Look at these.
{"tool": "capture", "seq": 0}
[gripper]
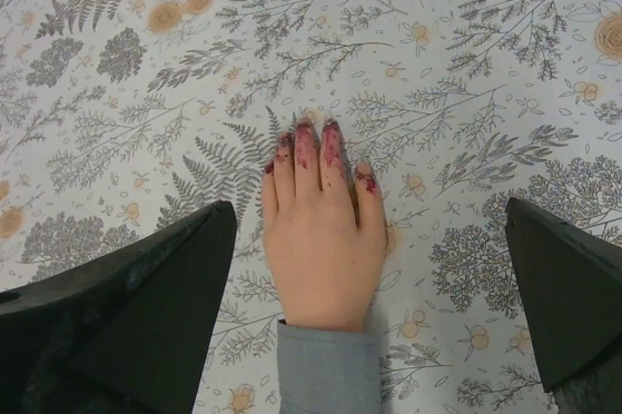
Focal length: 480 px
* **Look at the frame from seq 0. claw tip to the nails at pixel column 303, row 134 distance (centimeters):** 24.2
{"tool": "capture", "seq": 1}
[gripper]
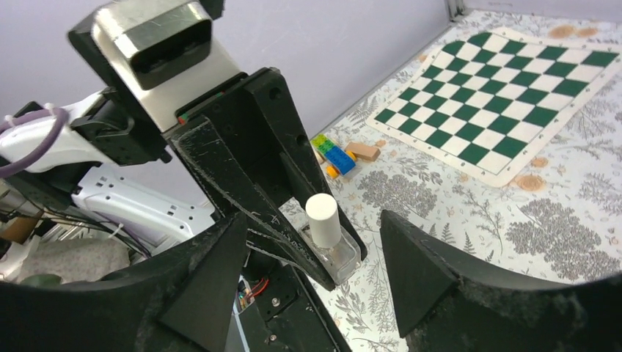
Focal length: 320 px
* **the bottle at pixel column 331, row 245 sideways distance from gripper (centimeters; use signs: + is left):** -1.0
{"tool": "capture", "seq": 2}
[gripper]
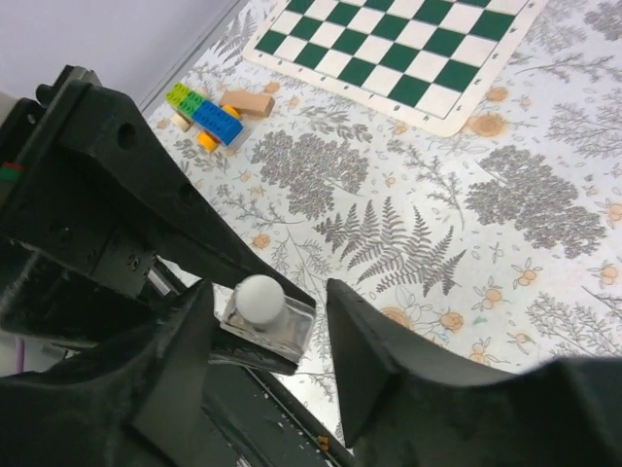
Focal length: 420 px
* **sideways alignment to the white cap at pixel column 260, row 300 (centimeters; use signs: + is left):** 0.2
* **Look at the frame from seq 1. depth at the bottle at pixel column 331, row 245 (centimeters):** 17.1
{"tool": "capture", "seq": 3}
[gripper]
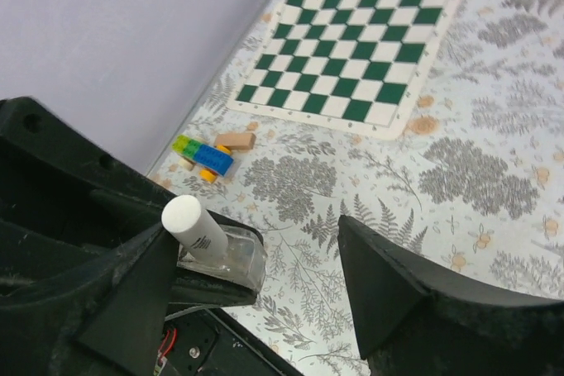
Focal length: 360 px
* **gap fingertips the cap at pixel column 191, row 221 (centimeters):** 3.4
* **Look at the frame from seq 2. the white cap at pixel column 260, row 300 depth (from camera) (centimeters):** 13.0
